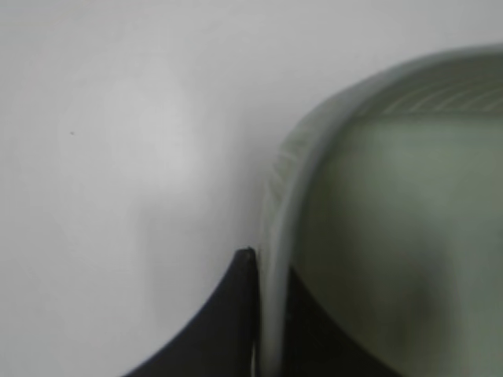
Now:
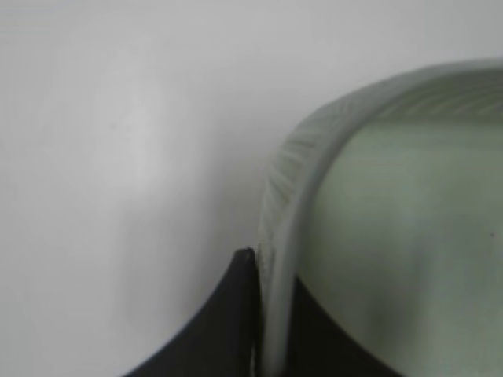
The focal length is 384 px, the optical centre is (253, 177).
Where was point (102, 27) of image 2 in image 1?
[35, 18]
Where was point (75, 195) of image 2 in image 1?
[40, 194]
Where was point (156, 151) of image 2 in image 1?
[113, 136]
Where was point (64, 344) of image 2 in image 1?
[57, 344]
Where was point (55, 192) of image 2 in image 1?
[20, 195]
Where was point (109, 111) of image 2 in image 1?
[57, 103]
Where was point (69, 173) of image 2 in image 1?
[30, 173]
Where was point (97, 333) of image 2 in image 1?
[87, 329]
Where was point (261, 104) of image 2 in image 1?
[213, 69]
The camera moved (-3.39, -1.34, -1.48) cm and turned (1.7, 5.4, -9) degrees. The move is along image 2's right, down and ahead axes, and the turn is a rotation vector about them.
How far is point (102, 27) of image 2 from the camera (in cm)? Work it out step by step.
In image 1: (35, 18)
Lens distortion: small
Without the rotation = (35, 18) rotated by (-1.7, -5.4, 9) degrees = (17, -14)
Disparity in x = 17 - 102 = -85 px
Pixels from centre = 17 - 253 = -236 px
Depth = (focal length × move right - pixels from centre × move ahead) / disparity = (384 × (-3.39) - (-236) × (-1.48)) / (-85) = (-1301.76 - 349.28) / (-85) = -1651.04 / (-85) = 19.4 cm
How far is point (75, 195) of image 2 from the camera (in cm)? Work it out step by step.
In image 1: (40, 194)
Lens distortion: small
Without the rotation = (40, 194) rotated by (-1.7, -5.4, 9) degrees = (-11, 168)
Disparity in x = -11 - 75 = -86 px
Pixels from centre = -11 - 253 = -264 px
Depth = (focal length × move right - pixels from centre × move ahead) / disparity = (384 × (-3.39) - (-264) × (-1.48)) / (-86) = (-1301.76 - 390.72) / (-86) = -1692.48 / (-86) = 19.7 cm
